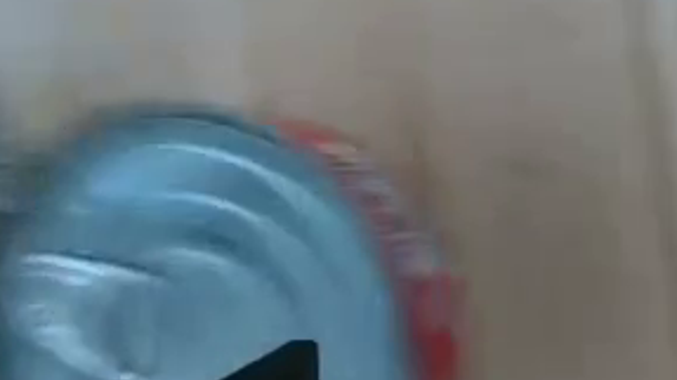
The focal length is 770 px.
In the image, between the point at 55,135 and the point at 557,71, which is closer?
the point at 557,71

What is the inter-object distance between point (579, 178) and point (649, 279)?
0.023m

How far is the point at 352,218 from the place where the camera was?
127 mm

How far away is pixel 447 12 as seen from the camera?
0.152 m

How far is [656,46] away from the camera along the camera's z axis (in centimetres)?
13.5

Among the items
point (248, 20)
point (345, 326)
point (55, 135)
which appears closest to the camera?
point (345, 326)

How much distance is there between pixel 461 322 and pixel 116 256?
6.6 centimetres

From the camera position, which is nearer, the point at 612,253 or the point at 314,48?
the point at 612,253

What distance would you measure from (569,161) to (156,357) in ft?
0.277

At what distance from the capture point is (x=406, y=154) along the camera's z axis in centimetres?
15.6

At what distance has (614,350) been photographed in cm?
13.8

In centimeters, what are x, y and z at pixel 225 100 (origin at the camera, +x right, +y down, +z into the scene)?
(-2.3, -1.9, 17.4)

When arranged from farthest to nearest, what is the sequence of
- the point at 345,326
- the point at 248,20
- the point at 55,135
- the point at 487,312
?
the point at 55,135
the point at 248,20
the point at 487,312
the point at 345,326

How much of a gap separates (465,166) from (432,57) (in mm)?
22

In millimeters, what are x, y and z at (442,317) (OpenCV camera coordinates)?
(21, 26, 153)

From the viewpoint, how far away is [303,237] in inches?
5.15

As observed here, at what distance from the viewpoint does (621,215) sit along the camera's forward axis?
0.451 feet

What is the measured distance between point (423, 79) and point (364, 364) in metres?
0.059

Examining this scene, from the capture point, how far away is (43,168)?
191mm

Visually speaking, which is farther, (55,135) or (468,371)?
(55,135)

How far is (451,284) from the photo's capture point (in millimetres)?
152

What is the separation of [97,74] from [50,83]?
0.014m

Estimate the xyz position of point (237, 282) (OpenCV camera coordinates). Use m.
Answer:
(-0.017, 0.016, 0.138)
